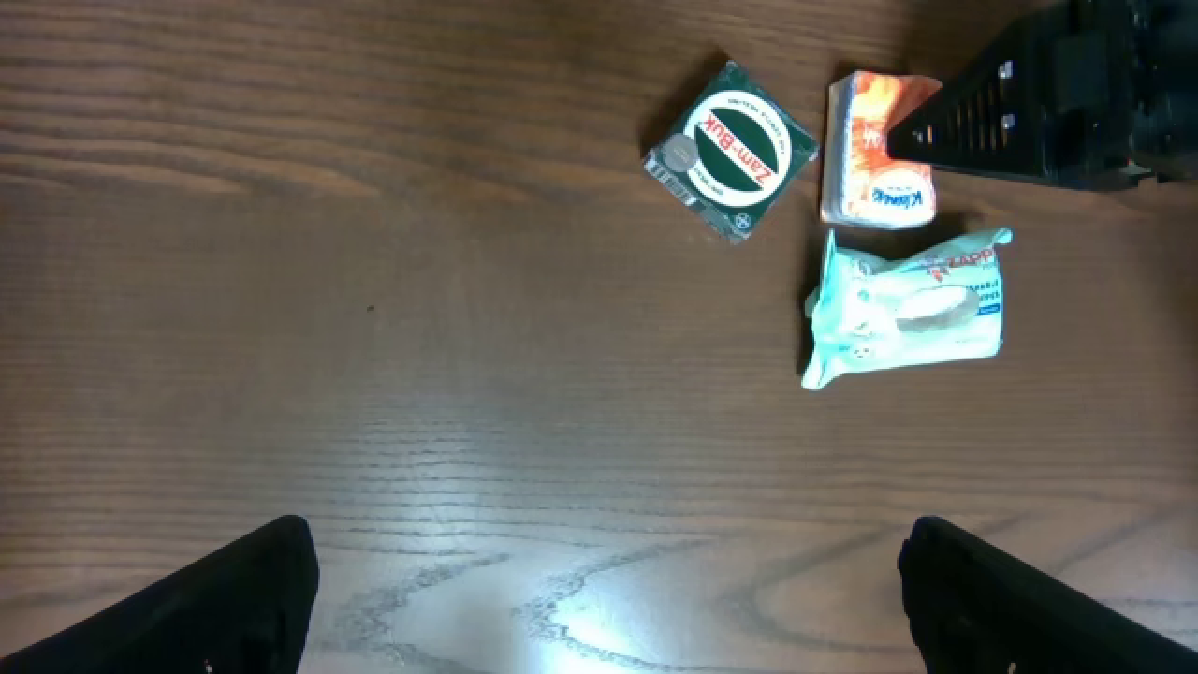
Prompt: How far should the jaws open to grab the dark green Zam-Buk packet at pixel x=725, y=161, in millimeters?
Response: around 61 mm

